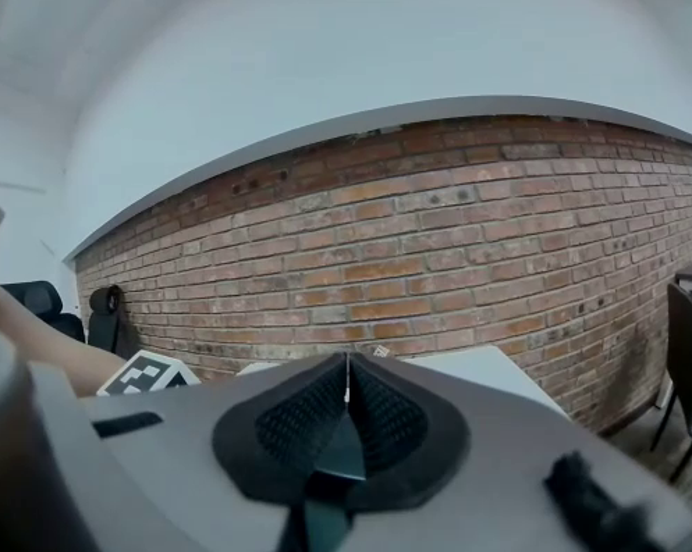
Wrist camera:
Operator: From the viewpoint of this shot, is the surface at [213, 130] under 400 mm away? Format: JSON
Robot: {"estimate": false}
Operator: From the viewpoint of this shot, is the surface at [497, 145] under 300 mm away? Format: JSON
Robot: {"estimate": false}
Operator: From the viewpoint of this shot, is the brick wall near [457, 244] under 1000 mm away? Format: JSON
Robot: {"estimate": true}
